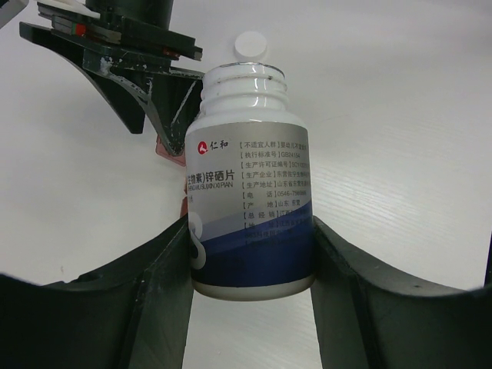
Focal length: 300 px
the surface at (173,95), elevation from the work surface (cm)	10
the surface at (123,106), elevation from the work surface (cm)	7
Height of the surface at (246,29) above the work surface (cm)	0
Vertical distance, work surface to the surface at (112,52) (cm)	16
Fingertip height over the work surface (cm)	15
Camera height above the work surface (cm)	30
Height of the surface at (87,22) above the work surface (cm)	17
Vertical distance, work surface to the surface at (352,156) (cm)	0
